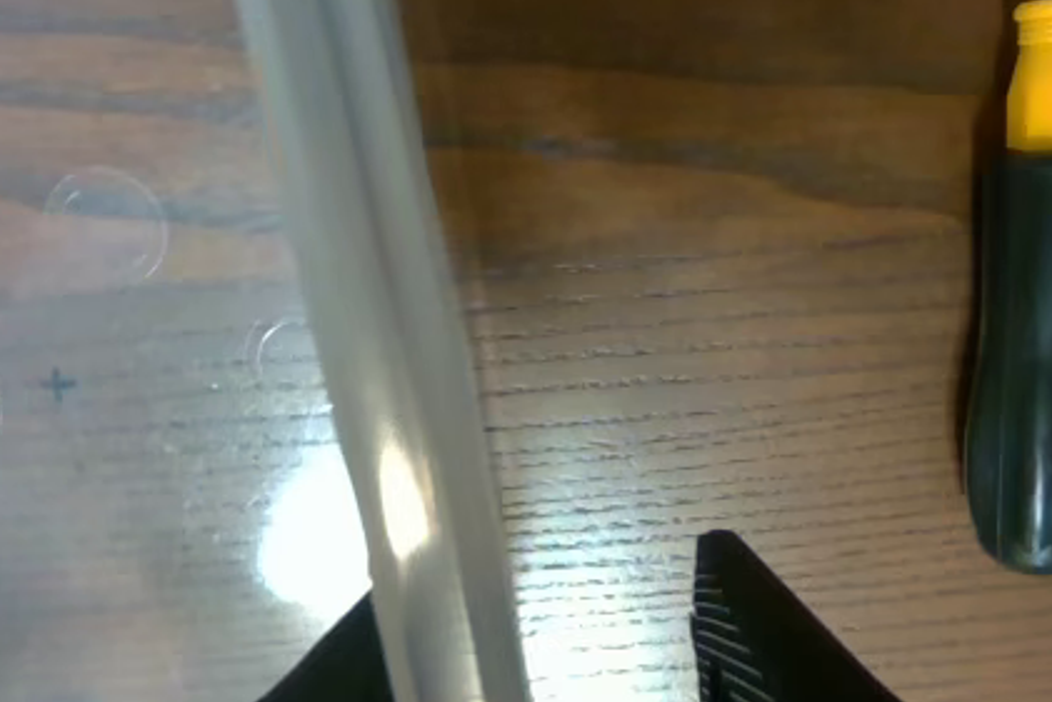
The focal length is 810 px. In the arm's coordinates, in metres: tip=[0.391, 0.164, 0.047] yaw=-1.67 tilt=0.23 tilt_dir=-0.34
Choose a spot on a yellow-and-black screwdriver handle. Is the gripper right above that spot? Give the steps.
Yellow-and-black screwdriver handle: at (1035, 418)
Spot straight below the gripper: (558, 425)
Error right in the image: about 0.081 m
Error up in the image: about 0.007 m
Image right, in the arm's axes = (cos(yaw), sin(yaw)) = (cos(-1.67), sin(-1.67)) = (-0.099, -0.995)
Image up, in the arm's axes = (-sin(yaw), cos(yaw)) = (0.995, -0.099)
Move = error right * image right + error up * image up = 0.081 * (-0.099, -0.995) + 0.007 * (0.995, -0.099) = (-0.001, -0.081) m
Goal = tip + move = (0.391, 0.164) + (-0.001, -0.081) = (0.390, 0.083) m
Length of the move = sqrt((-0.001)^2 + (-0.081)^2) = 0.081 m
Lined up (within 0.02 m)? 0.081 >= 0.02, so no
